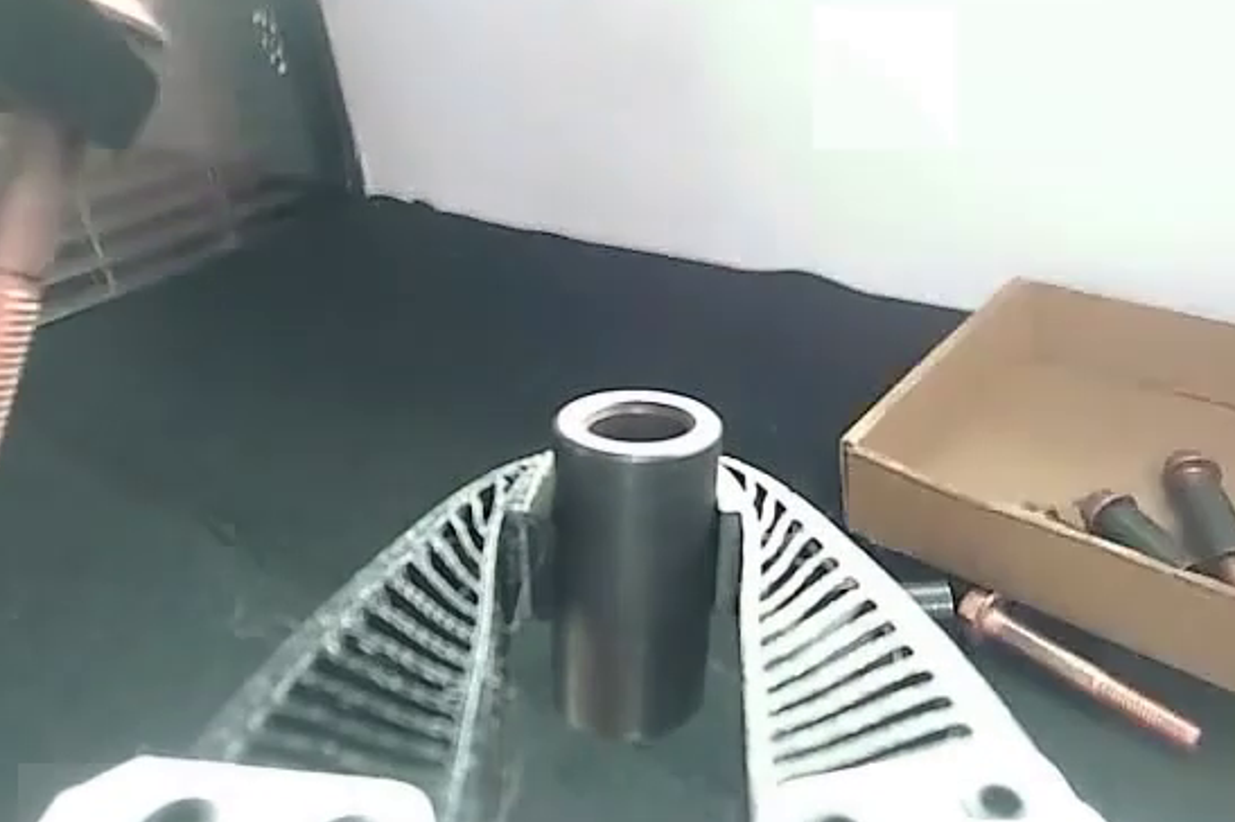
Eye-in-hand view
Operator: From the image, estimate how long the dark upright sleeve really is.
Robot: ~4.3 centimetres
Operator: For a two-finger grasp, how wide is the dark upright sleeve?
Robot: ~2.0 centimetres
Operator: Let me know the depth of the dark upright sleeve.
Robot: ~11.8 centimetres
